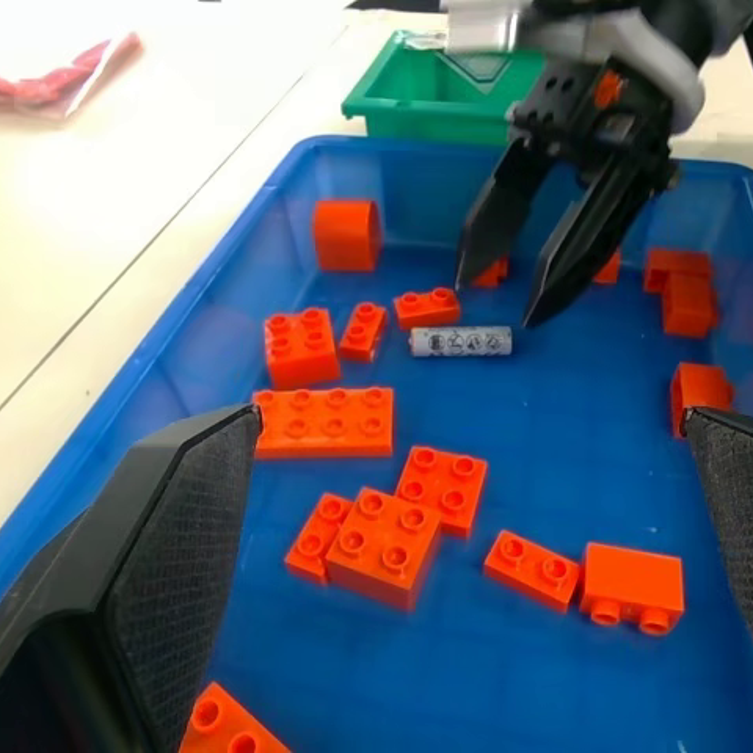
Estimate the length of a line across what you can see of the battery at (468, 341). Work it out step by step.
Physical size ≈ 4.5 cm
Endpoints: (410, 341), (512, 341)
Apparent size = 512 − 410 = 102 px
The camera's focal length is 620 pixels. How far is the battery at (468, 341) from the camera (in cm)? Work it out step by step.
Depth = focal length × physical size ÷ apparent size = 620 × 4.5 ÷ 102 = 27.4 cm
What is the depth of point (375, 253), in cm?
33.5
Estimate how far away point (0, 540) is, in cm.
16.5
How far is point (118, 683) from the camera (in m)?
0.060
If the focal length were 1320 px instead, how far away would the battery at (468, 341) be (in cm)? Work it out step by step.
Depth = focal length × physical size ÷ apparent size = 1320 × 4.5 ÷ 102 = 58.2 cm
